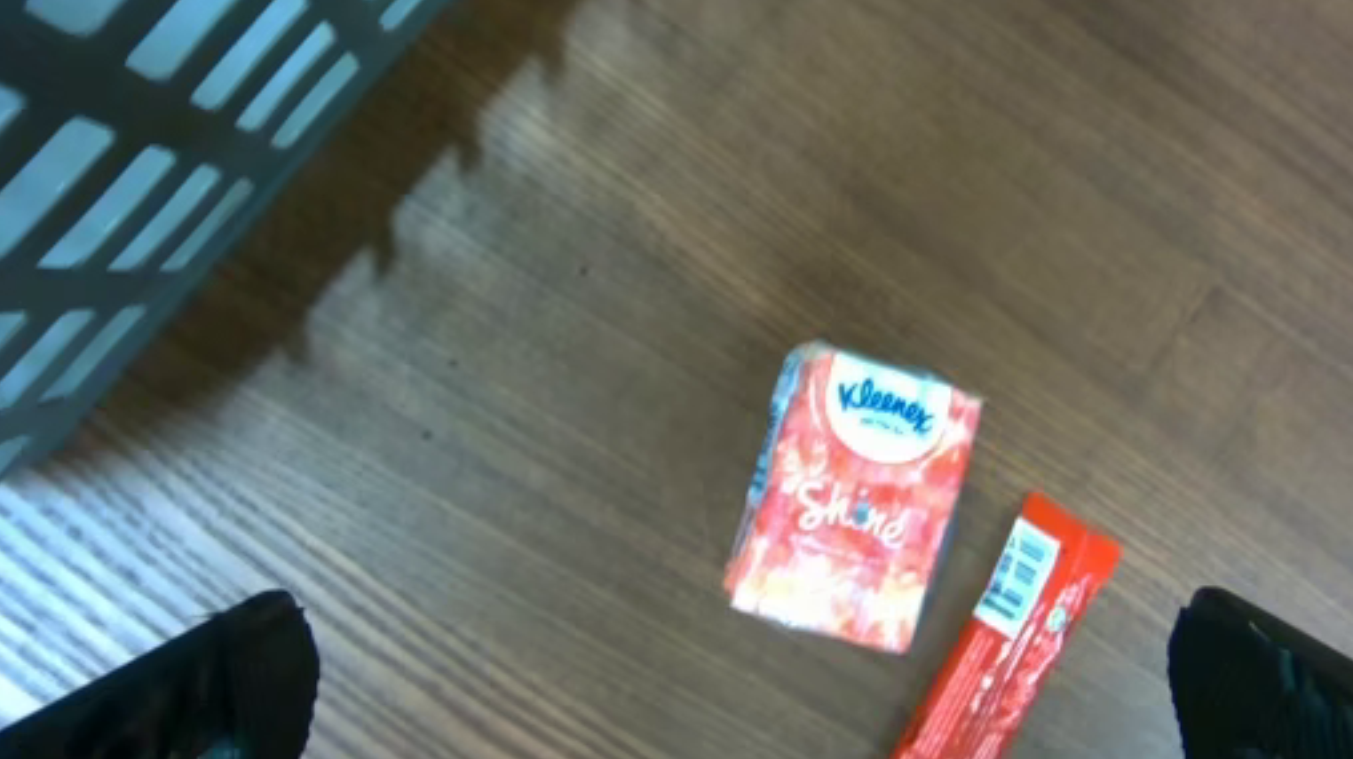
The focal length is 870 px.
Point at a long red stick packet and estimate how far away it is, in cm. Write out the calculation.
Position in the image: (1056, 563)
Endpoints: (955, 652), (1035, 694)
Size in pixels = √((1035 − 955)² + (694 − 652)²) = 90 px
Real size ≈ 2.9 cm
Depth = focal length × real size ÷ size in pixels = 870 × 2.9 ÷ 90 = 28.0 cm
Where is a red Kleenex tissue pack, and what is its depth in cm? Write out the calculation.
Position in the image: (872, 424)
Endpoints: (812, 630), (889, 366)
Size in pixels = √((889 − 812)² + (630 − 366)²) = 275 px
Real size ≈ 7.4 cm
Depth = focal length × real size ÷ size in pixels = 870 × 7.4 ÷ 275 = 23.4 cm
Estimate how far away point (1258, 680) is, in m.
0.080
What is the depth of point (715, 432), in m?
0.259
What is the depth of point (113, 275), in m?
0.168
